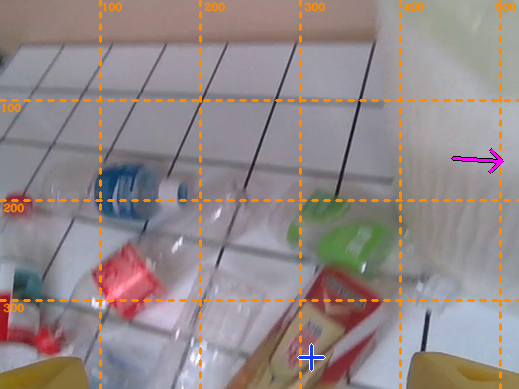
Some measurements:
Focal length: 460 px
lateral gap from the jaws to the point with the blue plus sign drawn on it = Right by 2.0 inches
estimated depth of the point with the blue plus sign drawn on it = 12.7 inches
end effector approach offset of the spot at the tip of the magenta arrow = 5.2 inches
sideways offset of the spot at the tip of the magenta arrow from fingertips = Right by 4.8 inches
